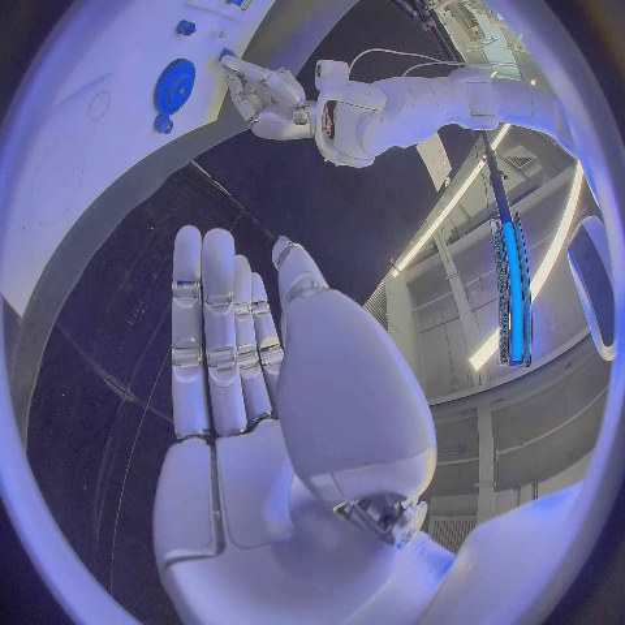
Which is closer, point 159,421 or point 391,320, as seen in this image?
point 159,421

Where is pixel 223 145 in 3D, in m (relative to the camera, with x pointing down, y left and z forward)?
(-0.657, 0.413, 0.657)

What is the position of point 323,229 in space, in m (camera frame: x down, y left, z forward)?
(-0.377, -0.094, 0.965)

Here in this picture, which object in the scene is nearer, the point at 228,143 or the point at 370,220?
the point at 228,143

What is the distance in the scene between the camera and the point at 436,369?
7.026 feet

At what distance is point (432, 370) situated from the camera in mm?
2186

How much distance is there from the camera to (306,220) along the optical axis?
0.926 meters

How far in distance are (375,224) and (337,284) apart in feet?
1.290

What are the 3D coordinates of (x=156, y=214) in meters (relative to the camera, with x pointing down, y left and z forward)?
(-0.330, 0.634, 0.534)

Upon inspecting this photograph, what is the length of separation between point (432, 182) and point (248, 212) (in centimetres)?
118.4

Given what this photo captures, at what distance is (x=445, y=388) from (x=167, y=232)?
10.131 feet

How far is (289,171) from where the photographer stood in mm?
788

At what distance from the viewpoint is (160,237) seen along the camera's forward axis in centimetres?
55.7

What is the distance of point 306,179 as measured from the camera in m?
0.819

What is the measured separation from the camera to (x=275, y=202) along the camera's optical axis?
2.796 feet

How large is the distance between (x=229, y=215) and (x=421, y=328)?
298.2cm

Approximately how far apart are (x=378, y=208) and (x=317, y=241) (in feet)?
1.355

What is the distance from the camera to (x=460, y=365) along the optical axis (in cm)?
186.5

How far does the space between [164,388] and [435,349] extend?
121.51 inches

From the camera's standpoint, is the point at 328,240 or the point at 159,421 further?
the point at 328,240

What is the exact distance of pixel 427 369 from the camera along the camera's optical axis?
2.260 m

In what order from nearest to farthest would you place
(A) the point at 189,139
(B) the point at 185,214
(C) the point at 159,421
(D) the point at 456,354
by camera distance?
(A) the point at 189,139
(C) the point at 159,421
(B) the point at 185,214
(D) the point at 456,354

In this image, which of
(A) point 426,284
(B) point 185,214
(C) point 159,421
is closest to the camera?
(C) point 159,421
